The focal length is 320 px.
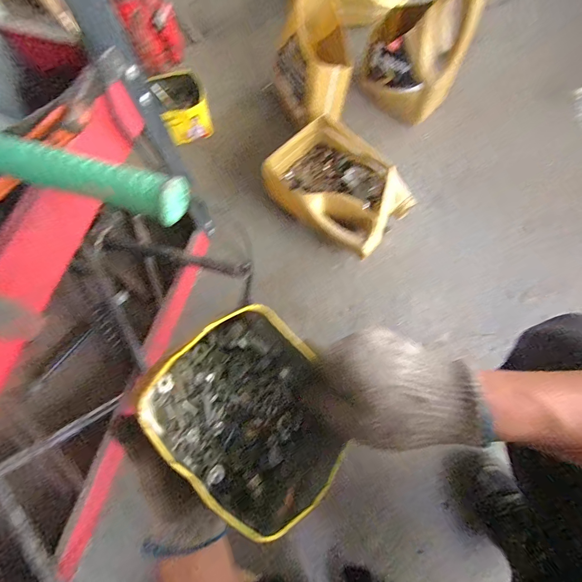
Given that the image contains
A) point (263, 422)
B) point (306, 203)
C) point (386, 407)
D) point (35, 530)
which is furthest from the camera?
point (306, 203)

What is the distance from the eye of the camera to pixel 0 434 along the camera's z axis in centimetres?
48.0

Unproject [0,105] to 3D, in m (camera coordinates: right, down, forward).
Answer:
(-0.243, -0.156, 0.272)

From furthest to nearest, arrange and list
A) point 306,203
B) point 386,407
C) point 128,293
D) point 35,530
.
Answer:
point 306,203 → point 128,293 → point 35,530 → point 386,407

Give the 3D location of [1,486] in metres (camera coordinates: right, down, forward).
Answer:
(-0.406, 0.273, 0.454)

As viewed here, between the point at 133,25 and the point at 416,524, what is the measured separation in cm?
122.9

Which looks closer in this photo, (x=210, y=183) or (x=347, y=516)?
(x=347, y=516)

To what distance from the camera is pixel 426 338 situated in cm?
66.3

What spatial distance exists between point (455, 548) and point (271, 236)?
670mm

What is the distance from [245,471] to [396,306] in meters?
0.494

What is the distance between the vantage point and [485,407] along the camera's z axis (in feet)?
0.675

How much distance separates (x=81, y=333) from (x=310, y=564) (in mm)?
573

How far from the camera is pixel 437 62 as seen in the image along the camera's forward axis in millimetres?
686

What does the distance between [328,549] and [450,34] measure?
3.378 ft

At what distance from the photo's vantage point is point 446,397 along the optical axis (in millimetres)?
210

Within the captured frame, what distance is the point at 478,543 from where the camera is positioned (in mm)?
555

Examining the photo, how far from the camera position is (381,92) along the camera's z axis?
79.8 centimetres

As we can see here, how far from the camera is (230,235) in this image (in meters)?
0.701

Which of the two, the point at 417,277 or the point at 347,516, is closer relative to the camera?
the point at 347,516

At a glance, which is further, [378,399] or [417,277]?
[417,277]

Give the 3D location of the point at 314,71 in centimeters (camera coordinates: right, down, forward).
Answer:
(5.0, -45.8, 67.8)

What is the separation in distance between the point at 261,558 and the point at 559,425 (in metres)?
0.515

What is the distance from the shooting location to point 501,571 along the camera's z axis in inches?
20.93
